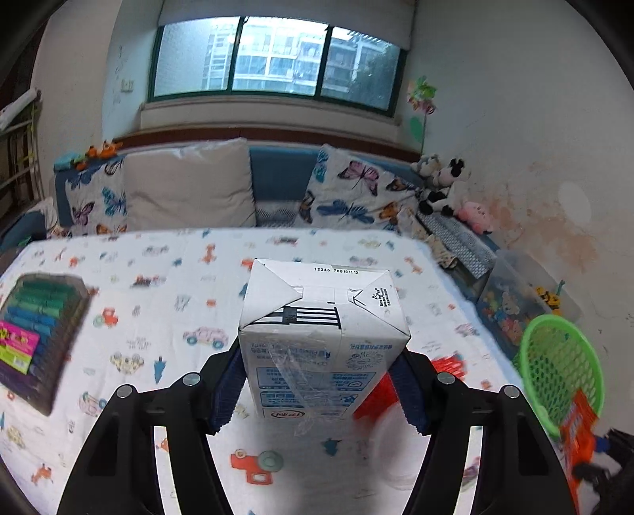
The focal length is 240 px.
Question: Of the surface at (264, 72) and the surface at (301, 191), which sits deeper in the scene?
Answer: the surface at (264, 72)

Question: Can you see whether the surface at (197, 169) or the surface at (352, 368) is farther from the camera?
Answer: the surface at (197, 169)

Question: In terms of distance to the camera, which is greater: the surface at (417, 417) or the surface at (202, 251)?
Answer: the surface at (202, 251)

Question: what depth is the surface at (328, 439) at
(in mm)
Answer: 184 mm

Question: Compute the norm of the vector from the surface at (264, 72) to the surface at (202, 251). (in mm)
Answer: 1777 mm

